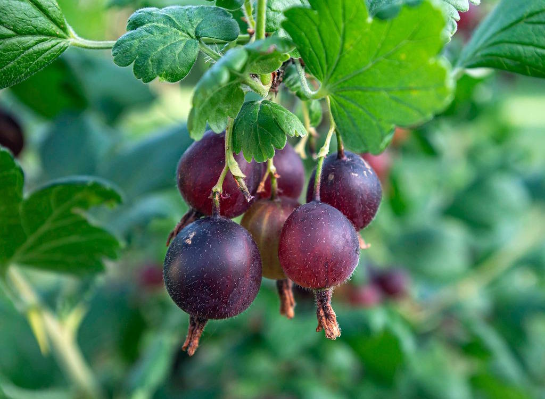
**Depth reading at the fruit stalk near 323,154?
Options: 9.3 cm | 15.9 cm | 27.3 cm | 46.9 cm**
15.9 cm

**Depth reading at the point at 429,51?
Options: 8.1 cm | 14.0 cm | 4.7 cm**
14.0 cm

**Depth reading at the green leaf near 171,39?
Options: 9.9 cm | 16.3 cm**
16.3 cm

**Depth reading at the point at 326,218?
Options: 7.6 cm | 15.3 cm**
15.3 cm

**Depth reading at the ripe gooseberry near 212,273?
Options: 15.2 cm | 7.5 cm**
15.2 cm

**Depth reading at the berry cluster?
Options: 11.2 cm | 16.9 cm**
16.9 cm

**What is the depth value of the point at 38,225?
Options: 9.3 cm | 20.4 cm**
20.4 cm

